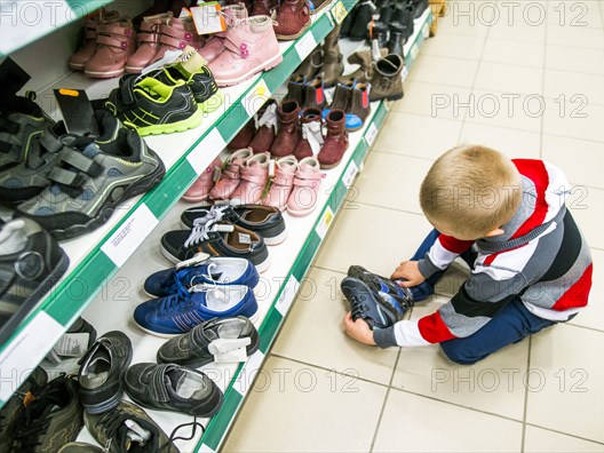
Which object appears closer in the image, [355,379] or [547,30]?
[355,379]

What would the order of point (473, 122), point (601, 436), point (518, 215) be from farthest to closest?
point (473, 122) → point (601, 436) → point (518, 215)

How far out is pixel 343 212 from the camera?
76.8 inches

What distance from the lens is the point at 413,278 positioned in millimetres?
1534

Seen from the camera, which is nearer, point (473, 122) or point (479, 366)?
point (479, 366)

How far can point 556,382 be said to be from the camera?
1.37m

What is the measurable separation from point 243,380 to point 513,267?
76cm

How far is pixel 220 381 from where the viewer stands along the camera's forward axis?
44.6 inches

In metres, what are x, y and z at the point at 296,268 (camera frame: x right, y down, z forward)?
(-0.02, 0.13, 1.42)

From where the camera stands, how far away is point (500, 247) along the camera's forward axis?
1.07 metres

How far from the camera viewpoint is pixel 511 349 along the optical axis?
1.44 meters

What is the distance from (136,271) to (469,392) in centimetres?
110

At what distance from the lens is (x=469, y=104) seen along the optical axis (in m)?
2.55

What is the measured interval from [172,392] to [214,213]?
54 cm

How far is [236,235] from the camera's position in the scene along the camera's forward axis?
4.37 feet

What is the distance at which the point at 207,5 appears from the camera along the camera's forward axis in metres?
1.19

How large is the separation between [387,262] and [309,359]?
0.51 metres

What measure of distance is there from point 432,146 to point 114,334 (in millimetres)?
1748

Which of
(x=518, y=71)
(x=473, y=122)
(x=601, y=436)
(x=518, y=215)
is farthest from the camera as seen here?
(x=518, y=71)

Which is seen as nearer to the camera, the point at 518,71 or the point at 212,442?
the point at 212,442

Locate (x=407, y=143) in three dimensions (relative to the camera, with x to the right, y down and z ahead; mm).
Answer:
(555, -434, 2297)

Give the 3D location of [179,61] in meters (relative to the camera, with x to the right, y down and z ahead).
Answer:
(-0.29, -0.39, 1.06)

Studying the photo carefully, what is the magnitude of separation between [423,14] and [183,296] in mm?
2408
